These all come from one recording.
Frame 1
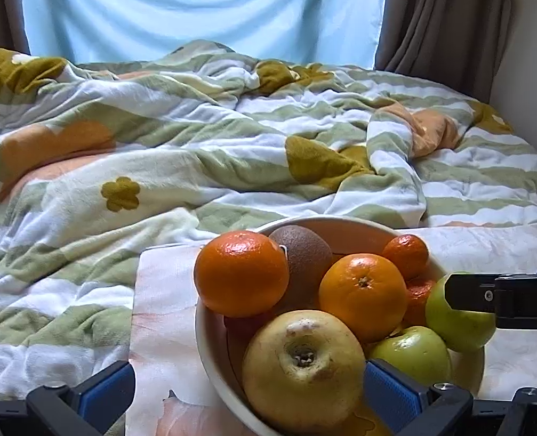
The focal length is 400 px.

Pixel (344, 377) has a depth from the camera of 182 mm.
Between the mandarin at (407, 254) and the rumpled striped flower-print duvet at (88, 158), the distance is 584 mm.
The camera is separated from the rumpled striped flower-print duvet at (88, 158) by 654 mm.
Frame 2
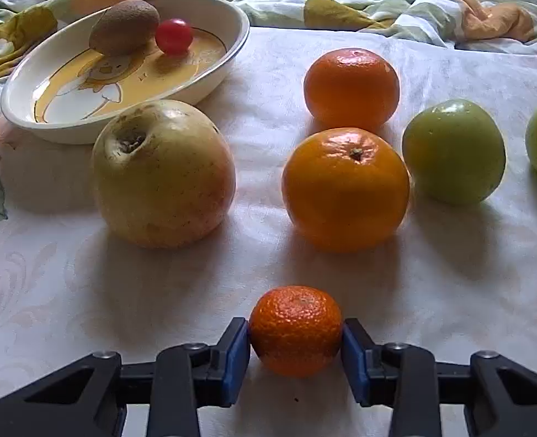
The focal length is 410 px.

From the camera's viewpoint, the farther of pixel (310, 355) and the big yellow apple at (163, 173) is the big yellow apple at (163, 173).
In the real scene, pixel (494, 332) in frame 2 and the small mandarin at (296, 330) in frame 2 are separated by 95 mm, point to point.
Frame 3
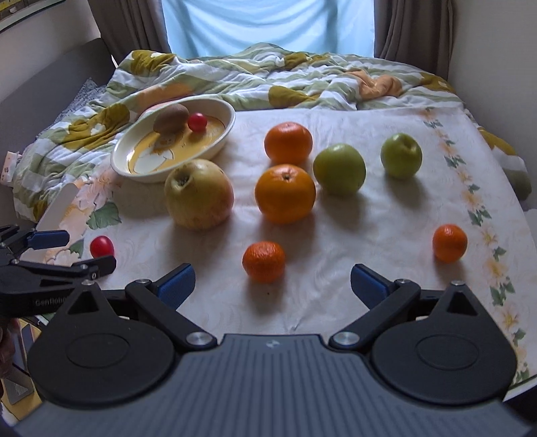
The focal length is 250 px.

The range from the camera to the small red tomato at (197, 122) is 340 mm.
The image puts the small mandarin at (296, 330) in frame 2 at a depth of 123 mm.
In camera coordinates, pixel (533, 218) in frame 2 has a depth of 189 mm.
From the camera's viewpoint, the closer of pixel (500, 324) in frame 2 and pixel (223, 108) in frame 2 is pixel (500, 324) in frame 2.
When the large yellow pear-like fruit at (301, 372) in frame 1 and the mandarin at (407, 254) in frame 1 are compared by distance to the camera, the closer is the large yellow pear-like fruit.
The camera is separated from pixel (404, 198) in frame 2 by 166 mm.
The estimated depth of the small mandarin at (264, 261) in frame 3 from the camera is 187 mm.
